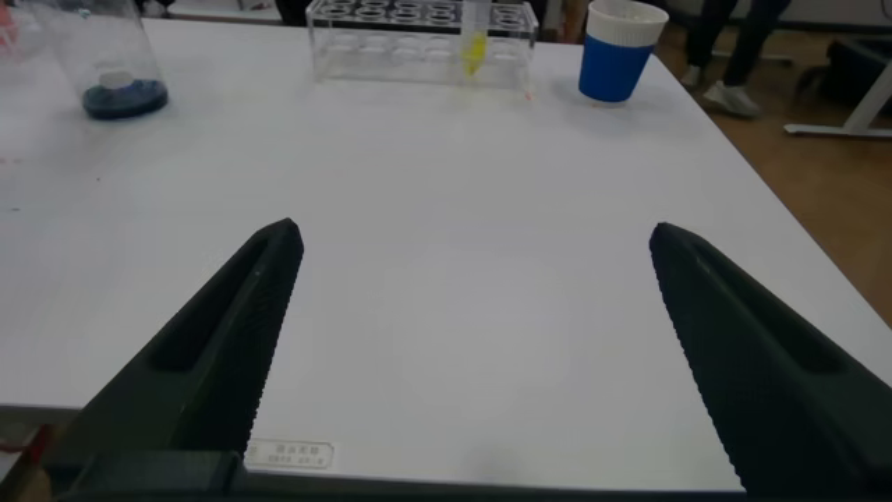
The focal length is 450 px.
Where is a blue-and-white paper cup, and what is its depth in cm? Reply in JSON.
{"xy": [623, 28], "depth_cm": 43.0}
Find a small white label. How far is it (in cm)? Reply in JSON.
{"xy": [308, 455], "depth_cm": 20.7}
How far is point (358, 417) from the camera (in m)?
0.222
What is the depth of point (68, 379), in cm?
22.9
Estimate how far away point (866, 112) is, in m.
1.918
